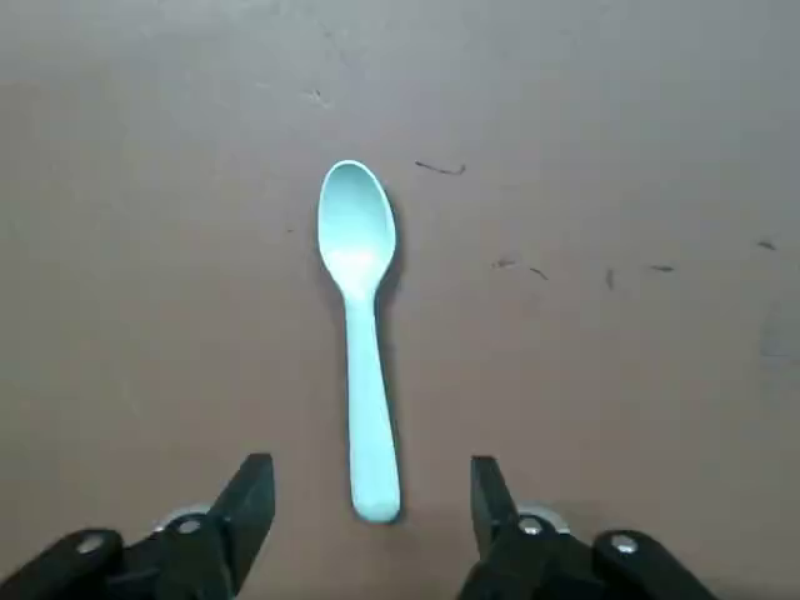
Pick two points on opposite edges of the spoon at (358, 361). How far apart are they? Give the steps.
Physical size ≈ 15.8 cm
Edges: (356, 161), (361, 517)
Size in the image = √((361 - 356)² + (517 - 161)²) = 356 px
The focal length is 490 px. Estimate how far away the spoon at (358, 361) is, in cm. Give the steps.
Depth = focal length × physical size / size in the image = 490 × 15.8 / 356 = 21.7 cm
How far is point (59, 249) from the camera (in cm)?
24.5
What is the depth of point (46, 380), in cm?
25.6
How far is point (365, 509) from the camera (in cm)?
22.0
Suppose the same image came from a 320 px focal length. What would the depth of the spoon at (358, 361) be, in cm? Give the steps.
Depth = focal length × physical size / size in the image = 320 × 15.8 / 356 = 14.2 cm
